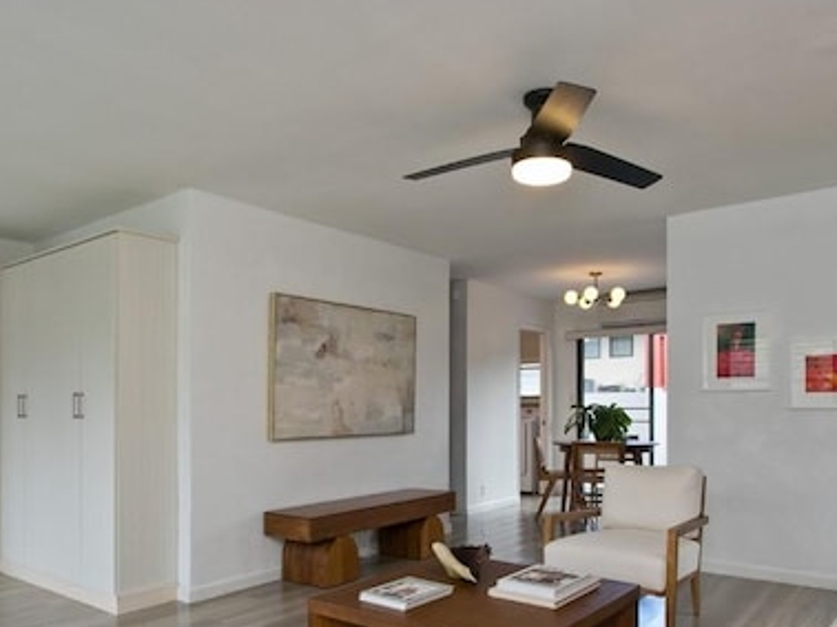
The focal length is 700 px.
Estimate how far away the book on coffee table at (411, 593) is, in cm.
245.7
